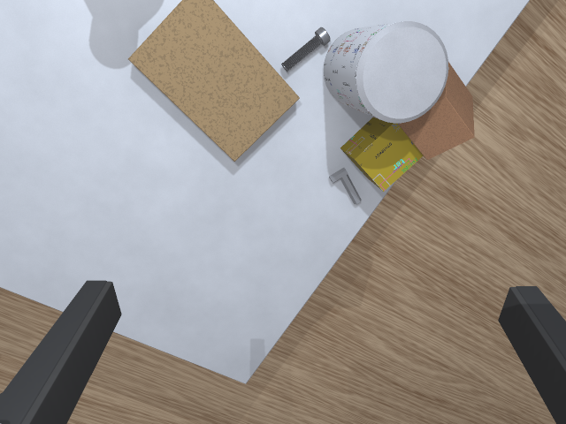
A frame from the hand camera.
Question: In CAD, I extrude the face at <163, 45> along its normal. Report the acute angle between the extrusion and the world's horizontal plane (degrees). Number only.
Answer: 90

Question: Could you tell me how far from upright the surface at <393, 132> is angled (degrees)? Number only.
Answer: 89

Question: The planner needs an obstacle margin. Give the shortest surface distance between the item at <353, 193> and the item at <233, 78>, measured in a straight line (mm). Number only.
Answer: 86

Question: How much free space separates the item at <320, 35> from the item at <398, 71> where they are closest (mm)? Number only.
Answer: 4

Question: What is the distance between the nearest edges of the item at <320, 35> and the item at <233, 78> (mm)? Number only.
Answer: 8

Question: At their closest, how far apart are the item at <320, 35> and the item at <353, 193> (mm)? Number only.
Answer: 116

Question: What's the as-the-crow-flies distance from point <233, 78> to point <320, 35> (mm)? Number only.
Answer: 90

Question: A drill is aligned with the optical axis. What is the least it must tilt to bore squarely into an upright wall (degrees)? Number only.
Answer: 67

